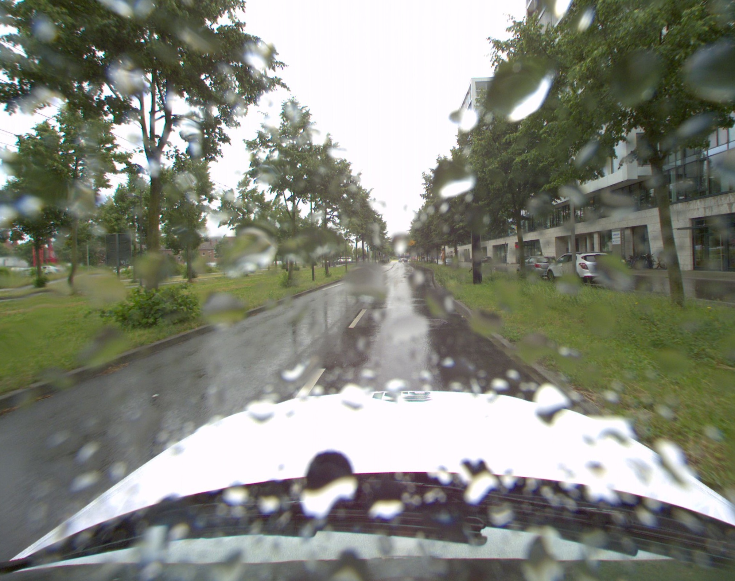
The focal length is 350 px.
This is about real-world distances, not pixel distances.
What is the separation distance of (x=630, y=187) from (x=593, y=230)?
5.41 metres

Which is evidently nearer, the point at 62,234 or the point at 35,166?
the point at 35,166

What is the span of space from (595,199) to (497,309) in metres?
31.9

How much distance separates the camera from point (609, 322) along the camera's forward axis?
6159 millimetres

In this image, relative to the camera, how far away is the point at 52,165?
17.0 meters

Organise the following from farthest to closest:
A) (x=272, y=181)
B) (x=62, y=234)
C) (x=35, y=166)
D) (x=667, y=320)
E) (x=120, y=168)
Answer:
(x=62, y=234) > (x=35, y=166) > (x=272, y=181) > (x=120, y=168) > (x=667, y=320)

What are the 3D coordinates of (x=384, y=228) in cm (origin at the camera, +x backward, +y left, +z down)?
(-6583, -341, -1166)

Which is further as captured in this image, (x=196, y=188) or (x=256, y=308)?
(x=196, y=188)

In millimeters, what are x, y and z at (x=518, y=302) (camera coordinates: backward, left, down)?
(-9465, -4195, 318)

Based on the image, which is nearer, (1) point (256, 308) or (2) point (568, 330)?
(2) point (568, 330)

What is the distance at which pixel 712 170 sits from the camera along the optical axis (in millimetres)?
19911

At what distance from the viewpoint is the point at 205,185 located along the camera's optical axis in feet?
90.0

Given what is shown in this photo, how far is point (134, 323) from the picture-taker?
8045 mm

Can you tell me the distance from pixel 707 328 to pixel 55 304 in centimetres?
1894

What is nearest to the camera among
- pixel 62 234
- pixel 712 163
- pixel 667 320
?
pixel 667 320

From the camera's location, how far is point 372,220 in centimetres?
4876

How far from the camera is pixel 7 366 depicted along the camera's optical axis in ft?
16.4

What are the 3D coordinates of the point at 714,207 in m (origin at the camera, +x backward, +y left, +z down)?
(-19.41, -21.11, -4.94)

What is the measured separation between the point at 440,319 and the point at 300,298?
716cm

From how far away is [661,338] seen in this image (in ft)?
16.0

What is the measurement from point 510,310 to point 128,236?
37.5 meters

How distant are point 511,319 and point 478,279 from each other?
976 cm

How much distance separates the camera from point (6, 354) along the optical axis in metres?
6.01
